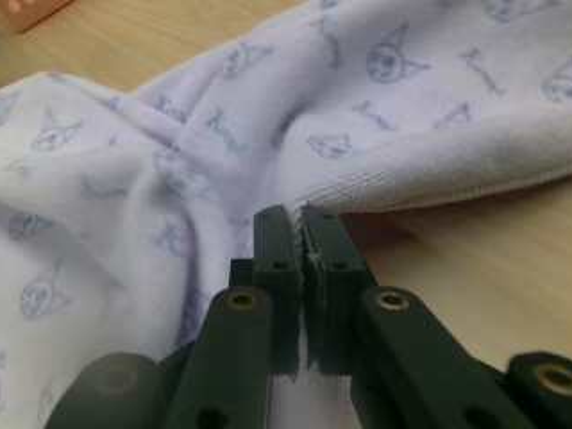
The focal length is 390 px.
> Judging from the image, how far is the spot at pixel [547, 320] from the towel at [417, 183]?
6.7 cm or so.
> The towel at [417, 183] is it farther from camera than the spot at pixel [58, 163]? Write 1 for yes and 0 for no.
0
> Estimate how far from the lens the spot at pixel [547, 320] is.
Approximately 13.9 cm.
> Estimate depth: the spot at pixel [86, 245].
The spot at pixel [86, 245] sits about 17.1 cm away.
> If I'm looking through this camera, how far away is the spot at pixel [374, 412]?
I'd say 6.7 cm.
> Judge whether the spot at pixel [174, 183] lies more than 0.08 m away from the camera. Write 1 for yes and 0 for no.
1
